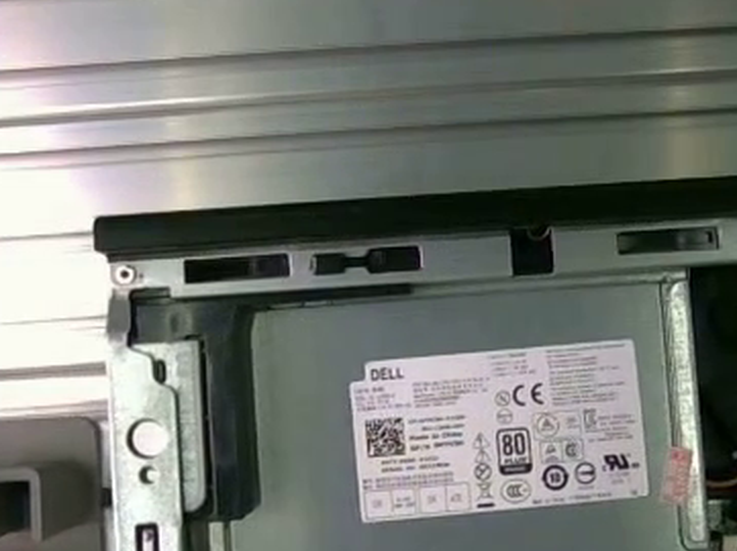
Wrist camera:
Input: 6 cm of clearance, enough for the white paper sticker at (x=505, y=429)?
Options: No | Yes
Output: Yes
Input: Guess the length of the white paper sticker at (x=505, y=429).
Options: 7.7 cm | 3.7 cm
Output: 7.7 cm
